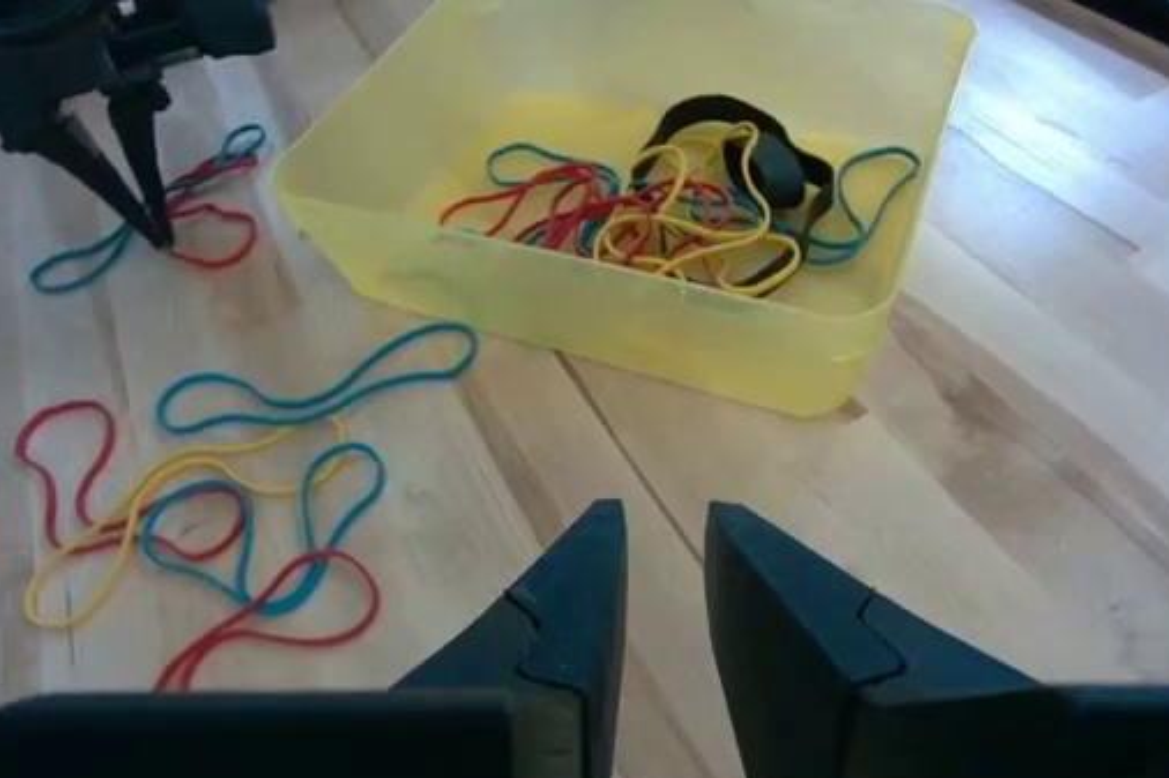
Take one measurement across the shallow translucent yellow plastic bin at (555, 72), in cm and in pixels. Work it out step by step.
Real span: about 25.8 cm
Edges: (367, 74), (915, 225)
Span in pixels = sqrt((915 - 367)^2 + (225 - 74)^2) = 568 px
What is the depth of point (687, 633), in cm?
24.6
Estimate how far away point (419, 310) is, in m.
0.344
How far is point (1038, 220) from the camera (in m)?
0.329
